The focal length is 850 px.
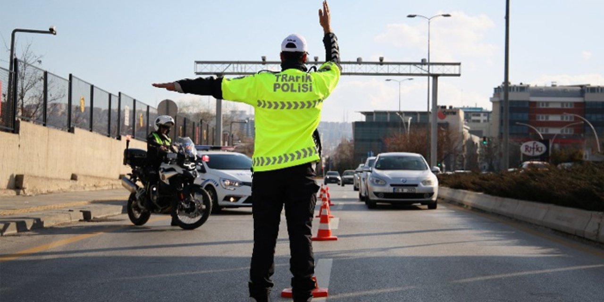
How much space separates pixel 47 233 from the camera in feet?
40.4

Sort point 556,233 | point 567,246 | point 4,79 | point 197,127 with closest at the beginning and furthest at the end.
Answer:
point 567,246
point 556,233
point 4,79
point 197,127

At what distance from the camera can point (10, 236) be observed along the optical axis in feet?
38.7

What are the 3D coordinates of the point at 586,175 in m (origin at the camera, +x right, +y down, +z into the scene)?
(4.69, 0.41, 14.02)

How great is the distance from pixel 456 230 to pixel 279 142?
9.27 metres

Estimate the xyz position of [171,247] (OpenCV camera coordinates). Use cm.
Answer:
(-166, 122, 1083)

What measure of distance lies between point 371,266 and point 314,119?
333 cm

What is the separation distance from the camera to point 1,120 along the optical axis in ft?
67.3

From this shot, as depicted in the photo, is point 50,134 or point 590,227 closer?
point 590,227

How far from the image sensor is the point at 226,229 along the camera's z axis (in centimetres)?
1389

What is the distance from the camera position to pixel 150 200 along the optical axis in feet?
44.5

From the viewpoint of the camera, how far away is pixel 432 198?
72.6 feet

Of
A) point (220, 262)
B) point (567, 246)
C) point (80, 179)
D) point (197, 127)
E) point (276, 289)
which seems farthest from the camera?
point (197, 127)

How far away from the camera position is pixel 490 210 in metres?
20.8

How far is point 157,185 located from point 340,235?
3.00 metres

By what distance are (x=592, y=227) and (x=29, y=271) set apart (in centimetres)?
808

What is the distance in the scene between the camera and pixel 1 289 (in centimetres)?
714

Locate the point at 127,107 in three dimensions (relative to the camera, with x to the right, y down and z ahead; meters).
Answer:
(-7.06, -1.75, 34.38)

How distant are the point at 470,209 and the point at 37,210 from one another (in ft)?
39.8

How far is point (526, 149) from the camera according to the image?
30781 millimetres

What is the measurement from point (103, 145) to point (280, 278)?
76.0 feet

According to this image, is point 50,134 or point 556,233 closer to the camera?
point 556,233

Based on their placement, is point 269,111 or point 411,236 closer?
point 269,111
